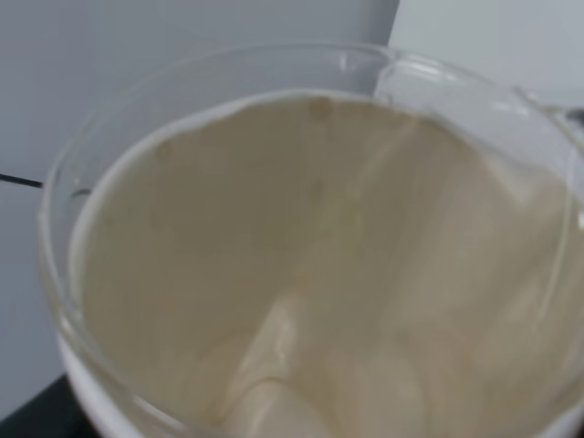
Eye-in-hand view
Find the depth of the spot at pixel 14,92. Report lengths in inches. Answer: 15.9 in
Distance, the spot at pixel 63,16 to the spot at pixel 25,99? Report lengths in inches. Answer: 2.6 in
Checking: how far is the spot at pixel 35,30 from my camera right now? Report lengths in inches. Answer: 15.7 in
